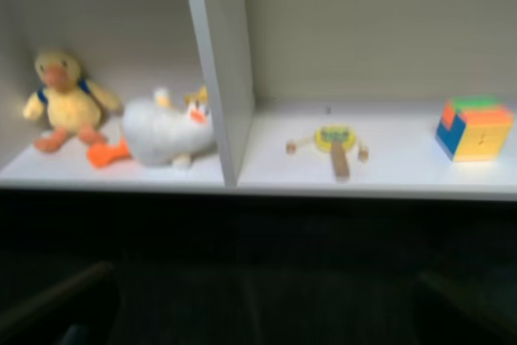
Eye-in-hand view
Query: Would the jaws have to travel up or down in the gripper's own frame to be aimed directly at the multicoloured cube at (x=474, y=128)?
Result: For pointing at the multicoloured cube at (x=474, y=128), the required vertical shift in the gripper's own frame is down.
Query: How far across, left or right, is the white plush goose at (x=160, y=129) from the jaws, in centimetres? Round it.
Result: Laterally, the white plush goose at (x=160, y=129) lies away from the gripper tips by 12 cm to the left.
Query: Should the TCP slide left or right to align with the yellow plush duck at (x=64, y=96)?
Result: The lateral correction needed for the yellow plush duck at (x=64, y=96) is to the left.
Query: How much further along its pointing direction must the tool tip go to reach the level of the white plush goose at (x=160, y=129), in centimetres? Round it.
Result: The approach-axis offset between the TCP and the white plush goose at (x=160, y=129) is 25 cm.
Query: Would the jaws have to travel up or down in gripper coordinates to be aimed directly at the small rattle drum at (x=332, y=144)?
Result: For pointing at the small rattle drum at (x=332, y=144), the required vertical shift in the gripper's own frame is down.
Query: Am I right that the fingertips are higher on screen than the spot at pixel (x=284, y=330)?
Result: Yes.
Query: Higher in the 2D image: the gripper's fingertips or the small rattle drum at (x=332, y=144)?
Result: The small rattle drum at (x=332, y=144) is higher in the 2D image.
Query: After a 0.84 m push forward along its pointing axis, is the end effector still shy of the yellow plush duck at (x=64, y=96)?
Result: No.
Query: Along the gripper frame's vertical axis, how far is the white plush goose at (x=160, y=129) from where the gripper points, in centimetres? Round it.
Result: In gripper coordinates, the vertical correction needed to align with the white plush goose at (x=160, y=129) is 4 cm down.
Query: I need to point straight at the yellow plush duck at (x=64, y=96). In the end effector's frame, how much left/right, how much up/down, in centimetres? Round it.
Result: In the gripper's frame, pointing the fingers straight at the yellow plush duck at (x=64, y=96) calls for a shift of 28 cm to the left and 3 cm down.
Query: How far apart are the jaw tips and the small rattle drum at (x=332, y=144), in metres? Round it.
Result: The small rattle drum at (x=332, y=144) sits 0.31 m from the gripper's fingertips.
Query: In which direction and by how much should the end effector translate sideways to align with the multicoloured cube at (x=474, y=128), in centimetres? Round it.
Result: With respect to the gripper tips, the lateral displacement of the multicoloured cube at (x=474, y=128) is 21 cm to the right.
